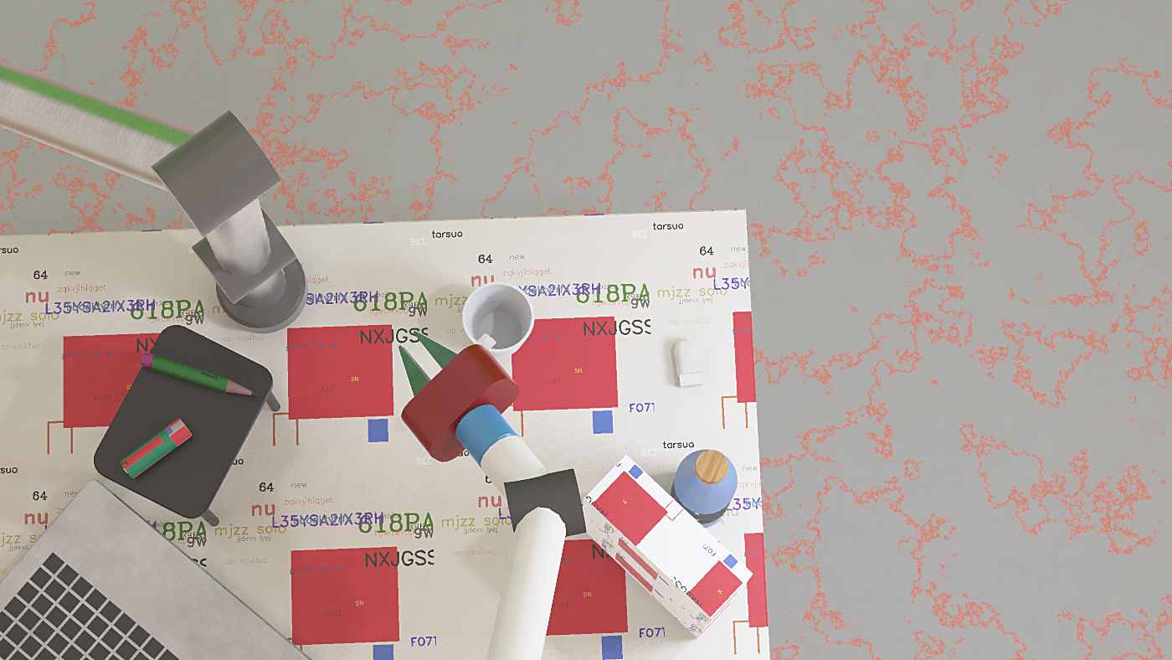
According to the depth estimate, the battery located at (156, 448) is 244 centimeters from the camera.
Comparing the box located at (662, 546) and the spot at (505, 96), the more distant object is the spot at (505, 96).
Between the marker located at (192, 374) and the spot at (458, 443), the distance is 32 centimeters.
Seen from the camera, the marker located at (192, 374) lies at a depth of 246 centimeters.
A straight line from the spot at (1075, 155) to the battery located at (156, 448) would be 147 centimeters long.
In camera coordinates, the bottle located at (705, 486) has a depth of 240 centimeters.
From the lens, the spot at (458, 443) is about 230 centimeters away.
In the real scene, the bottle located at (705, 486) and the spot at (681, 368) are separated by 23 centimeters, point to point.
